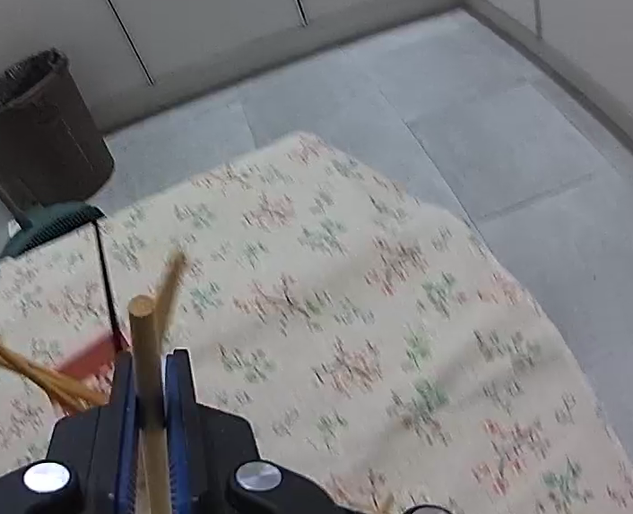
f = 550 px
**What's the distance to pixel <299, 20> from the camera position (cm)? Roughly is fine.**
124 cm.

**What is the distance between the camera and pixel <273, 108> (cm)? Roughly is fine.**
120 cm.

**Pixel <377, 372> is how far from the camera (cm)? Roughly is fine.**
43 cm.

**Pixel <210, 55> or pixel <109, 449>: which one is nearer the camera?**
Pixel <109, 449>.

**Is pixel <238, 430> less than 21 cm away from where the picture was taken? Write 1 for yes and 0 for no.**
1

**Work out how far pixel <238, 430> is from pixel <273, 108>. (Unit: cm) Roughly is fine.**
117 cm.

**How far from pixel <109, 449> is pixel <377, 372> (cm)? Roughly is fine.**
36 cm.

